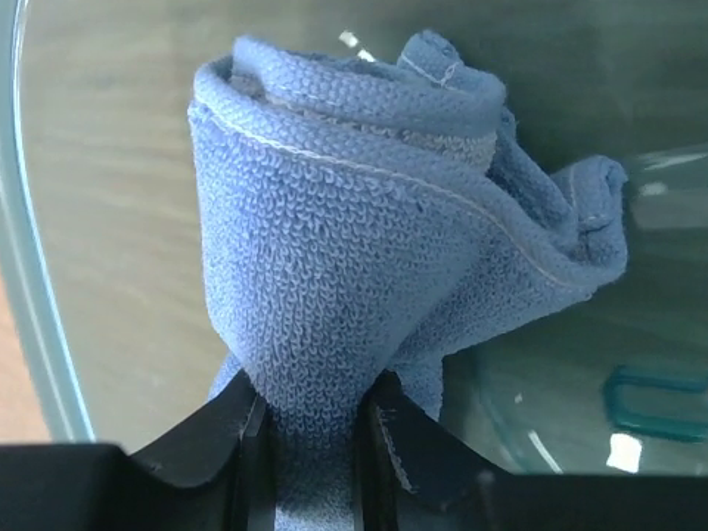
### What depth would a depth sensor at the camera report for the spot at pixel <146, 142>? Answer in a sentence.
The spot at pixel <146, 142> is at a depth of 23.0cm.

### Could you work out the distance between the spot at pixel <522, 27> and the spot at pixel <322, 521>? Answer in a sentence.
The actual distance between the spot at pixel <522, 27> and the spot at pixel <322, 521> is close to 11.2cm.

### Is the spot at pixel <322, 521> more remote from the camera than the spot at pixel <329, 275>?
Yes

